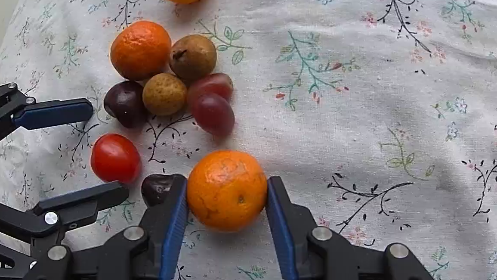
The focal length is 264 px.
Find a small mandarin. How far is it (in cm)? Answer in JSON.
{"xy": [226, 190], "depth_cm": 10.6}
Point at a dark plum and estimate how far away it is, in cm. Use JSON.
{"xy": [159, 188], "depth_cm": 13.5}
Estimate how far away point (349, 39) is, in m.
0.130
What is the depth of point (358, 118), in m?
0.122
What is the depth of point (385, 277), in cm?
5.8
